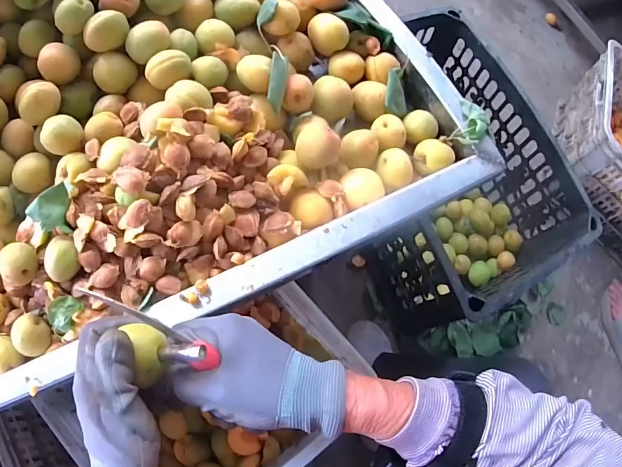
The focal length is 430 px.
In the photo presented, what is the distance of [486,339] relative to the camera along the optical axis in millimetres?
832

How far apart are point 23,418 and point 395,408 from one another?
0.599m

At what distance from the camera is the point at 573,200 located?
0.665 m

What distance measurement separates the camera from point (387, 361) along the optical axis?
744mm

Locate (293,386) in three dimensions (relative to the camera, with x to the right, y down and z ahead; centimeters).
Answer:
(-0.9, 9.2, 25.0)

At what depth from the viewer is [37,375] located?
290 millimetres

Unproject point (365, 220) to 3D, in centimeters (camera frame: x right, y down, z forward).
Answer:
(4.5, -1.1, 35.7)

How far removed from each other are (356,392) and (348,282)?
1.934 ft

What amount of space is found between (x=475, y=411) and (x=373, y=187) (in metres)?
0.215

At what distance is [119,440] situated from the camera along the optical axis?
217 millimetres

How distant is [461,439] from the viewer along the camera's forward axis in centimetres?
25.2

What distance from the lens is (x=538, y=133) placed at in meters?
0.678

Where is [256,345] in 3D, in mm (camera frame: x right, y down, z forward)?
(-33, 70, 260)

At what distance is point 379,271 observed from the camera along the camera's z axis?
82.6cm

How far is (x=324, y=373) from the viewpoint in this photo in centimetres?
26.1

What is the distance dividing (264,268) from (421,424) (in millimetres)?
167
